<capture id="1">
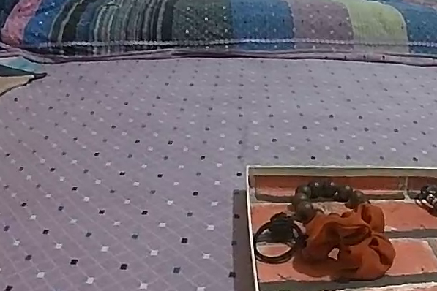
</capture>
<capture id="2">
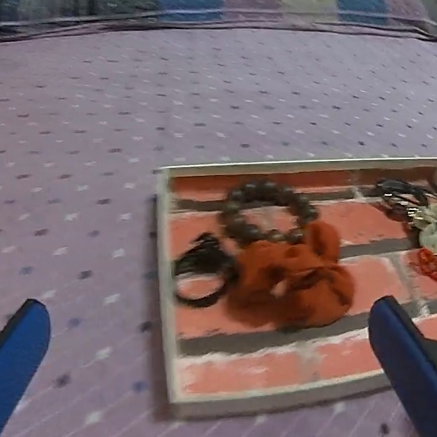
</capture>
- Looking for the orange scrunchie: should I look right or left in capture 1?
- right
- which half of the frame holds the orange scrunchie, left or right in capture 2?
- right
